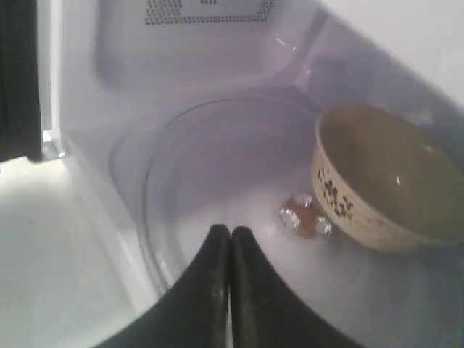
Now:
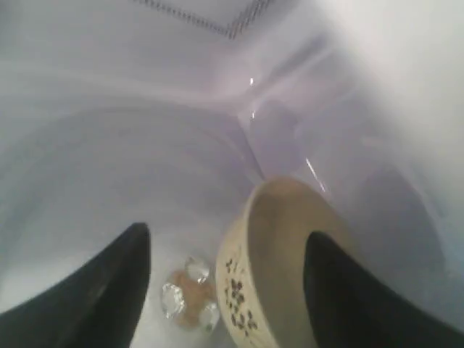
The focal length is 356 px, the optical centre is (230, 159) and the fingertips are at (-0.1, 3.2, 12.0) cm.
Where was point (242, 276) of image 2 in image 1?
[330, 174]
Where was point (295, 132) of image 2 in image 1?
[347, 74]
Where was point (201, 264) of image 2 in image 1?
[304, 194]
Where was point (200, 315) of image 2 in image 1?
[316, 228]
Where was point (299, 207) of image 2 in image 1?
[365, 126]
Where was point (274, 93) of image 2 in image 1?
[315, 51]
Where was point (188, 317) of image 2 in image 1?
[306, 229]
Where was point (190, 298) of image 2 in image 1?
[302, 215]
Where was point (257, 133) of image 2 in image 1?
[316, 89]
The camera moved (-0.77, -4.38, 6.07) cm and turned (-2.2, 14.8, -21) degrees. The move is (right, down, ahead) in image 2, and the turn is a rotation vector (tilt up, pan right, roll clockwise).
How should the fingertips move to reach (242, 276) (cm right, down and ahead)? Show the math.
Same point in image 1: (330, 174)
Lens distortion: small
Without the rotation = (330, 174) rotated by (2.2, -14.8, 21) degrees = (228, 177)
Disparity in y = 177 − 276 = -99 px
Pixels from centre = 177 − 159 = 18 px
Depth = (focal length × move down − pixels from centre × move ahead) ÷ disparity = (356 × (-4.38) − 18 × 6.07) ÷ (-99) = (-1559.28 − 109.26) ÷ (-99) = -1668.54 ÷ (-99) = 16.9 cm
Right of the camera = (x − centre x) × depth ÷ focal length = (242 − 230) × 16.9 ÷ 356 = 0.6 cm
Down from the camera = (y − centre y) × depth ÷ focal length = (276 − 159) × 16.9 ÷ 356 = 5.6 cm
Offset = (right, down, depth) − fingertips = (0.6, 5.6, 16.9) − (-0.1, 3.2, 12.0) = (0.7, 2.4, 4.9) cm
Between the fingers? no
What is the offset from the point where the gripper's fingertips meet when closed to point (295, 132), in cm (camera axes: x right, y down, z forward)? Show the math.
Same point in image 1: (347, 74)
Lens distortion: small
Without the rotation = (347, 74) rotated by (2.2, -14.8, 21) degrees = (277, 94)
Disparity in y = 94 − 132 = -38 px
Pixels from centre = 94 − 159 = -65 px
Depth = (focal length × move down − pixels from centre × move ahead) ÷ disparity = (356 × (-4.38) − (-65) × 6.07) ÷ (-38) = (-1559.28 − (-394.55)) ÷ (-38) = -1164.73 ÷ (-38) = 30.7 cm
Right of the camera = (x − centre x) × depth ÷ focal length = (295 − 230) × 30.7 ÷ 356 = 5.6 cm
Down from the camera = (y − centre y) × depth ÷ focal length = (132 − 159) × 30.7 ÷ 356 = -2.3 cm
Offset = (right, down, depth) − fingertips = (5.6, -2.3, 30.7) − (-0.1, 3.2, 12.0) = (5.7, -5.5, 18.7) cm
Between the fingers? no
